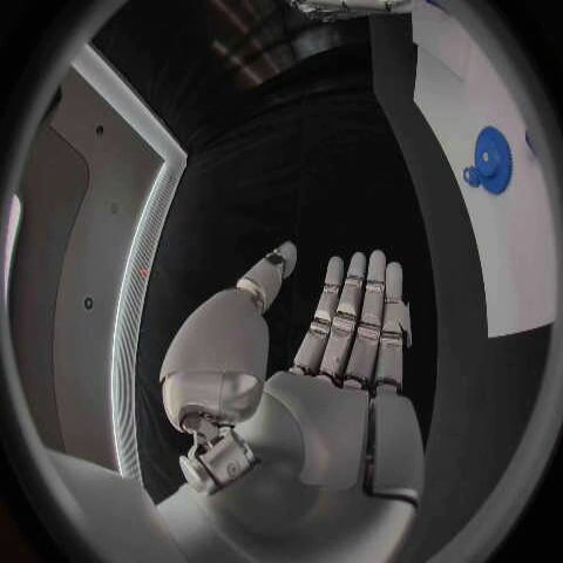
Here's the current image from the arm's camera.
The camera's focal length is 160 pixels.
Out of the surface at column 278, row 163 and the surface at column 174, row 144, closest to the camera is the surface at column 278, row 163.
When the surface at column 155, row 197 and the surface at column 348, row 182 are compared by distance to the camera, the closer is the surface at column 348, row 182.
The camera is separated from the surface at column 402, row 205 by 534 mm.
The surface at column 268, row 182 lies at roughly 822 mm from the camera.
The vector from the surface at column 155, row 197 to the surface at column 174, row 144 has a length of 511 mm.
